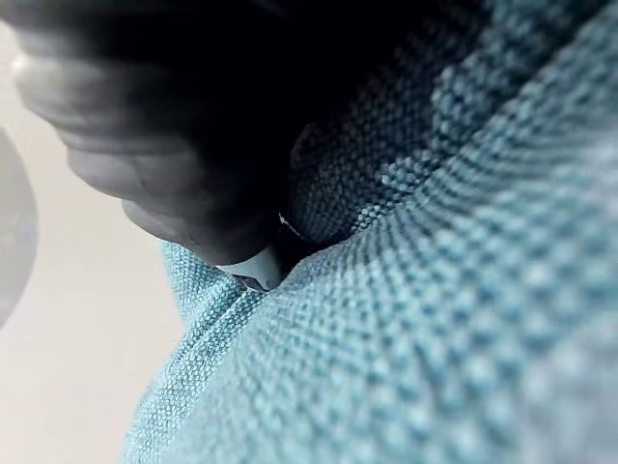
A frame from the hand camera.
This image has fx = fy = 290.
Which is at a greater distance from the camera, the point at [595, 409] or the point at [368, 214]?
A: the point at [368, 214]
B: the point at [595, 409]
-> A
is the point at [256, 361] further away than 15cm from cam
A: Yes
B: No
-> B
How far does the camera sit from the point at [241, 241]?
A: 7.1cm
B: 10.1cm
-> A
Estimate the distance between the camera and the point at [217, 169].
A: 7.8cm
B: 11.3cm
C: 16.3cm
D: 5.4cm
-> D
